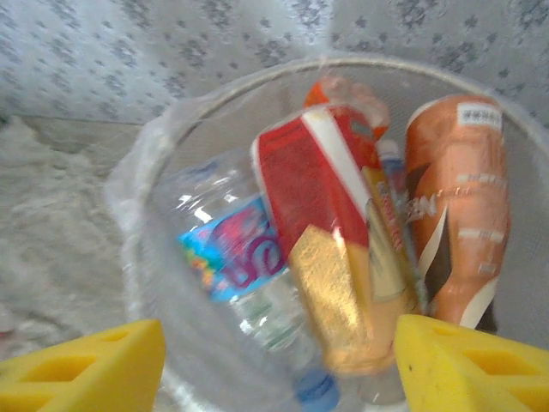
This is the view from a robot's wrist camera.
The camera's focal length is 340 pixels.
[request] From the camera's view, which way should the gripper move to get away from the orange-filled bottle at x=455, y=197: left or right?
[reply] left
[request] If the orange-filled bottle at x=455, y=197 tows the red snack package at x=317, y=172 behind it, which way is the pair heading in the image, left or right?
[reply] right
